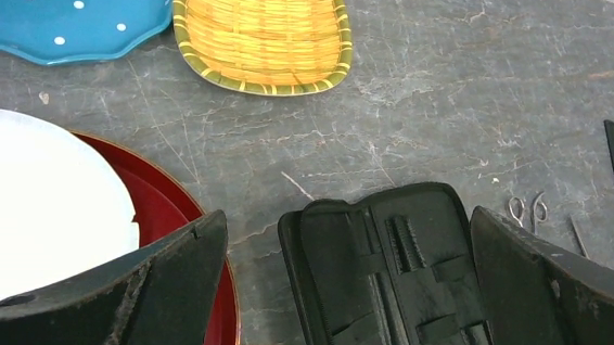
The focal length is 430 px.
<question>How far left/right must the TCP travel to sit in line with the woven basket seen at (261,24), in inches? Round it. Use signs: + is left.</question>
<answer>4</answer>
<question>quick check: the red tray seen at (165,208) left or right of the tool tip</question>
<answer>left</answer>
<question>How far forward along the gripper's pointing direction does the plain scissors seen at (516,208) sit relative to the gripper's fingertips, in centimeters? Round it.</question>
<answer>20</answer>
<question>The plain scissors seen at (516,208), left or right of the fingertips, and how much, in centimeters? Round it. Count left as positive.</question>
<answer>-20</answer>
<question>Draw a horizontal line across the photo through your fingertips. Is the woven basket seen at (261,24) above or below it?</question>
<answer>Above.</answer>
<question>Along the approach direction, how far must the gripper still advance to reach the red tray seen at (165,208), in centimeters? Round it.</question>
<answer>11</answer>
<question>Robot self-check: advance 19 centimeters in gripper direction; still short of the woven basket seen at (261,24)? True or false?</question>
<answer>True.</answer>
